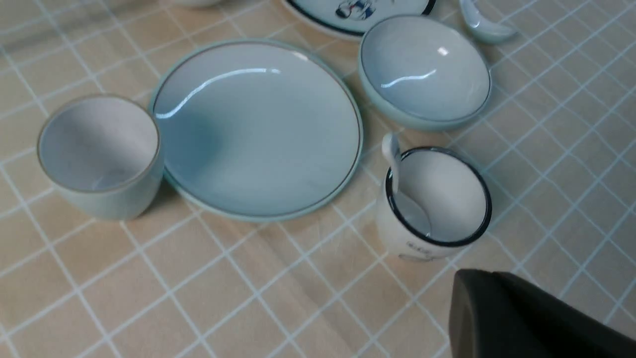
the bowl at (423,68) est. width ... 0.14 metres
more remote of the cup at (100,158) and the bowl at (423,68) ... The bowl
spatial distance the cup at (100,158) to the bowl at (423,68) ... 0.32 metres
